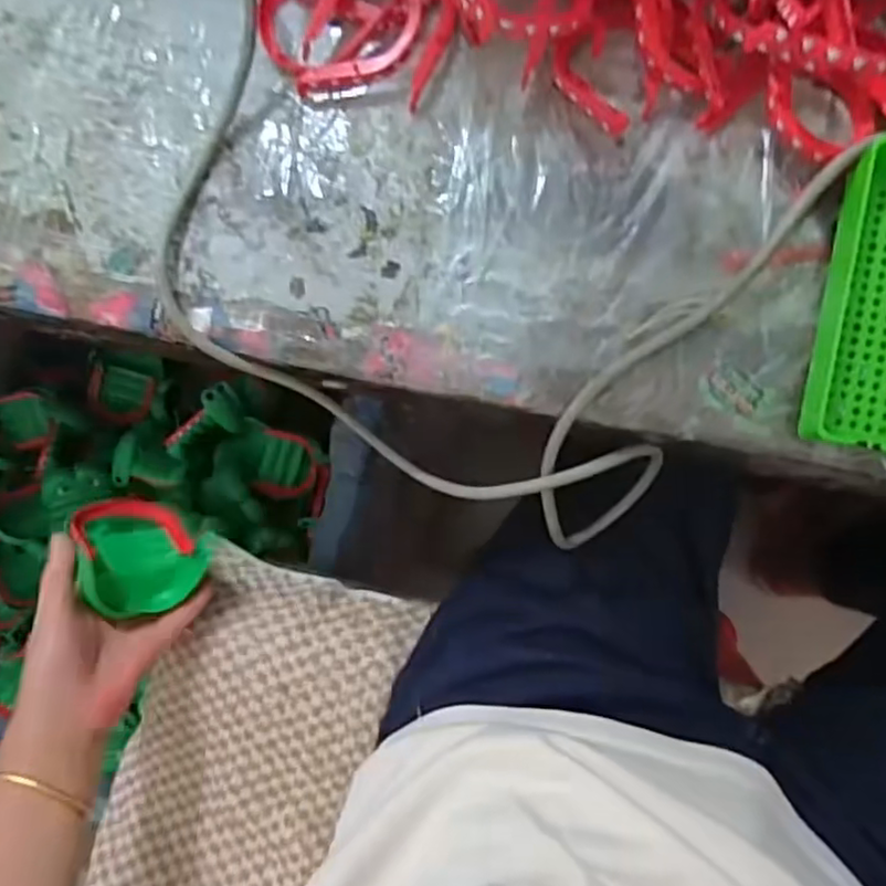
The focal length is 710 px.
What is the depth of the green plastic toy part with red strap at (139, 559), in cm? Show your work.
Endpoints: (75, 559), (210, 559)
True span ≈ 10.3 cm
Span in pixels = 210 − 75 = 135 px
Distance from the camera = focal length × true span ÷ span in pixels = 710 × 10.3 ÷ 135 = 54.2 cm
